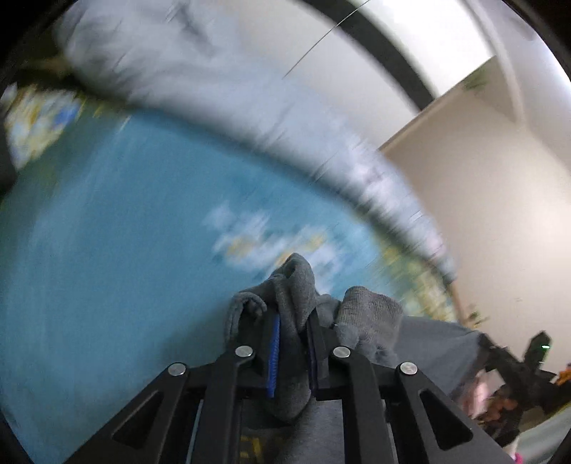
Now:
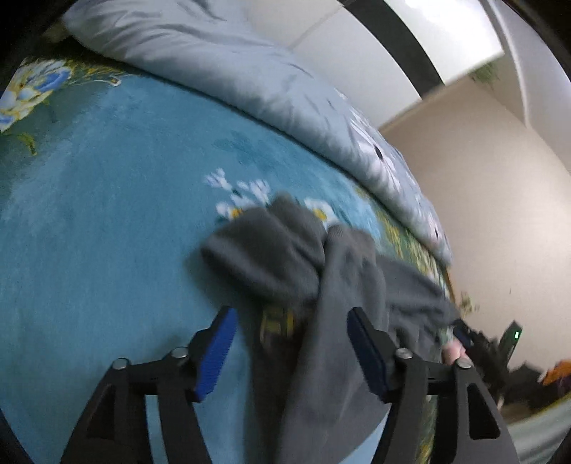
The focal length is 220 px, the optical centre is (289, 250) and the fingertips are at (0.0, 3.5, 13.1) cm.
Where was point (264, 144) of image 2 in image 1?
[262, 177]
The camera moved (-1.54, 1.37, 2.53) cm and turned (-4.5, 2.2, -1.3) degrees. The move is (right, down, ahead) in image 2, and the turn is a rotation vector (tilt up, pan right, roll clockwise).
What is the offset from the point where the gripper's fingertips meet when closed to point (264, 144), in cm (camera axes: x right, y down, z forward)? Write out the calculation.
In image 1: (262, 177)
Lens distortion: too large to triangulate
Depth ≈ 28.9 cm
Right of the camera ≈ -3.5 cm
Down from the camera ≈ -15.4 cm
From the fingertips = (right, down, depth) - fingertips = (-3.5, -15.4, 28.9) - (0.0, 3.5, 13.1) = (-3.5, -18.9, 15.8) cm
Would the fingertips close on that exact spot? no
